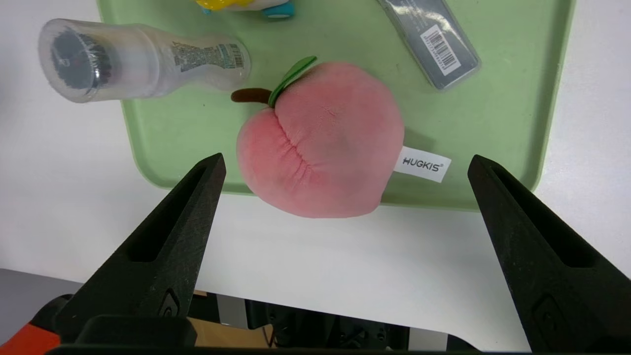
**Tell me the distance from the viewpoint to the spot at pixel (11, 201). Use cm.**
44.7 centimetres.

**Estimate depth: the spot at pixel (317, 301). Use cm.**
35.3 centimetres.

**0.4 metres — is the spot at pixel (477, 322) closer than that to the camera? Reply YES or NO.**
YES.

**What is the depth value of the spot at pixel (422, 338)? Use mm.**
339 millimetres.

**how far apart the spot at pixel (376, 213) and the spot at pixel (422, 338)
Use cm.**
15.5 centimetres.

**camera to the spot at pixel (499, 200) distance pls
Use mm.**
97 millimetres.

